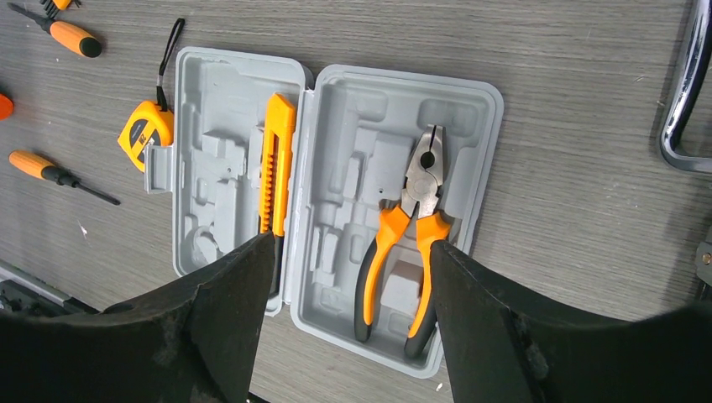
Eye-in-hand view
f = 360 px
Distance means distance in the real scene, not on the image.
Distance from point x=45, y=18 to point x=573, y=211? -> 52.0 cm.
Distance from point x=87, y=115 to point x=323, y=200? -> 29.7 cm.
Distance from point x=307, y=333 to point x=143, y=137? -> 22.9 cm.
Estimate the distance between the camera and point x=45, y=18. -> 37.4 cm.
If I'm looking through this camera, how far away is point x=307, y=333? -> 31.9 cm.
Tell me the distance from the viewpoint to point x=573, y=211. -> 21.8 cm.
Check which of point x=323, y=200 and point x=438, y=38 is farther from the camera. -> Point x=323, y=200.
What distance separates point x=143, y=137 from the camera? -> 32.4 cm.
